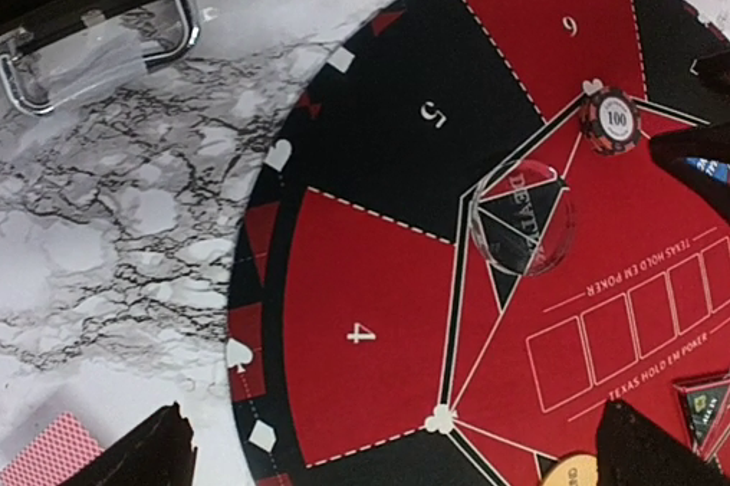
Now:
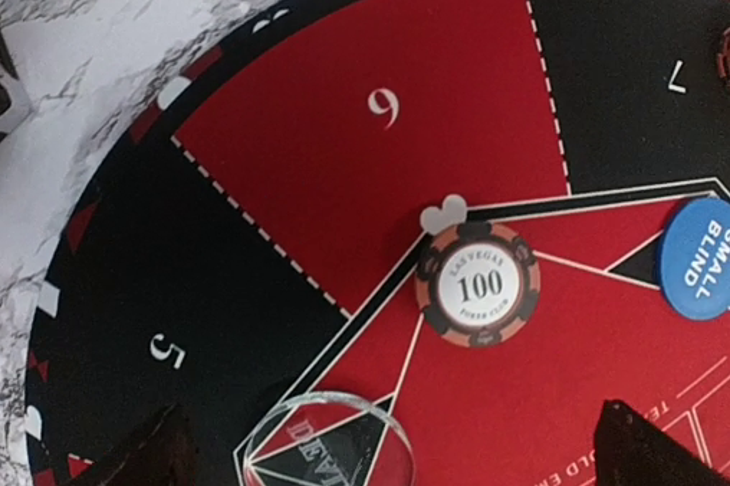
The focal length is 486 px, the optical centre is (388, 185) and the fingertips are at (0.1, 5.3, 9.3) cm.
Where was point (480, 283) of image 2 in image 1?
[617, 117]
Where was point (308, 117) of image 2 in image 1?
[534, 15]
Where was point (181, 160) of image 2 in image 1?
[464, 9]
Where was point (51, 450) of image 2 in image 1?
[288, 182]
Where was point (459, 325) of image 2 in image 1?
[607, 134]
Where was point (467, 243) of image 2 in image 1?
[612, 96]
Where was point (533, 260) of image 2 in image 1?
[638, 115]
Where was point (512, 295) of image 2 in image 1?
[629, 129]
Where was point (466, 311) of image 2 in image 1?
[610, 129]
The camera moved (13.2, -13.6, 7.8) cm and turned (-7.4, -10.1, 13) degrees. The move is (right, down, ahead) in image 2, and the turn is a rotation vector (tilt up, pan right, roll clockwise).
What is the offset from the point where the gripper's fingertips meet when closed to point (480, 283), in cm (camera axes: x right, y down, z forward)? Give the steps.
Same point in image 1: (617, 117)
Lens distortion: too large to triangulate
Estimated depth ≈ 14.7 cm
Right of the camera ≈ 2.9 cm
Down from the camera ≈ 3.1 cm
From the fingertips = (right, down, depth) − fingertips = (2.9, 3.1, 14.7) − (0.1, 5.3, 9.3) = (2.8, -2.2, 5.4) cm
If I closed now, would that point be between the fingertips? no
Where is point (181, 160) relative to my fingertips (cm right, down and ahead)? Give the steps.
Same point in image 1: (464, 9)
Lens distortion: small
Corrected for the turn = (464, 9) rotated by (7.4, 10.1, -13) degrees = (508, -99)
Shift in x = 508 − 181 = 327 px
Pixels from centre = 508 − 388 = 120 px
Depth = (focal length × move right − pixels from centre × move ahead) ÷ shift = (486 × 13.2 − 120 × 7.8) ÷ 327 = (6415.2 − 936) ÷ 327 = 5479.2 ÷ 327 = 16.8 cm
Right of the camera ≈ -7.6 cm
Down from the camera ≈ -0.9 cm
From the fingertips = (right, down, depth) − fingertips = (-7.6, -0.9, 16.8) − (0.1, 5.3, 9.3) = (-7.7, -6.2, 7.5) cm
If I closed now, would that point be between the fingertips? no
